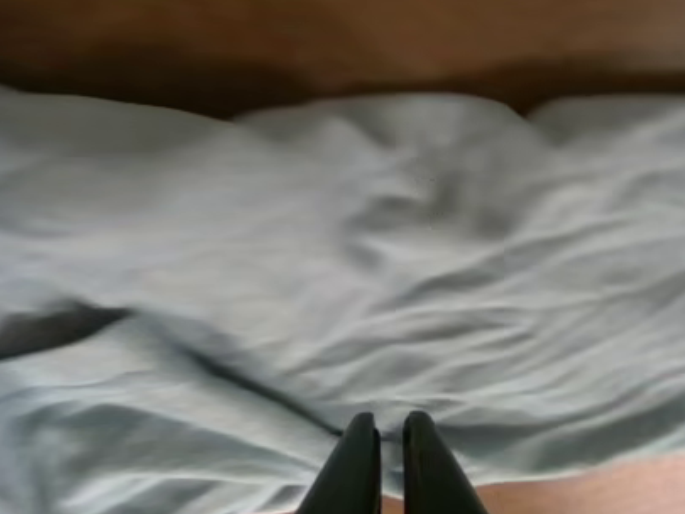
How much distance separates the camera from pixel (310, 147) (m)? Maybe 0.145 m.
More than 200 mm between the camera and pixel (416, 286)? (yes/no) No.
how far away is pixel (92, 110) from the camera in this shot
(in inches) Roughly 5.4 in.
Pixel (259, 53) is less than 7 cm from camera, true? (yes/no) No.
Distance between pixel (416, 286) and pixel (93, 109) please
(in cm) About 9.9 cm apart.
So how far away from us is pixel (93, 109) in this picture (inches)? Around 5.5 in.
